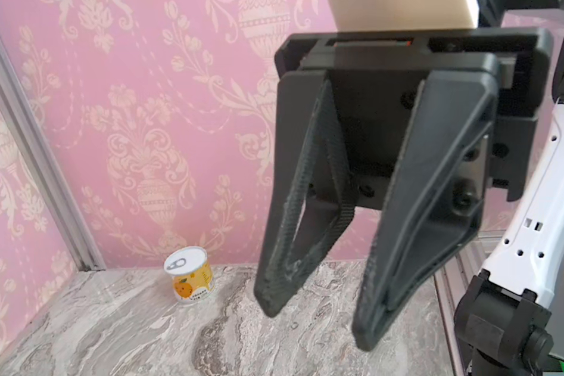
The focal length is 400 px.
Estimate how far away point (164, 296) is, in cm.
73.0
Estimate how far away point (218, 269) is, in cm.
76.9
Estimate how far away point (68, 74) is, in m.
0.694
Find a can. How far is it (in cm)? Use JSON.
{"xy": [189, 269], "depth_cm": 68.4}
